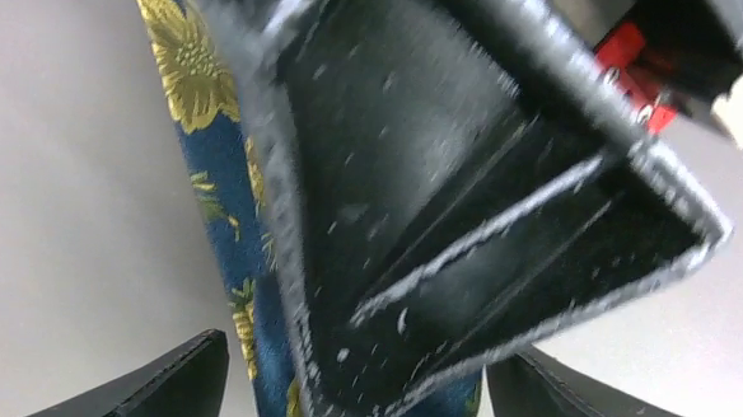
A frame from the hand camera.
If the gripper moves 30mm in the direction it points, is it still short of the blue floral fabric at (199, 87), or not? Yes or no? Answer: yes
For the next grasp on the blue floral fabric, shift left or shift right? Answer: left
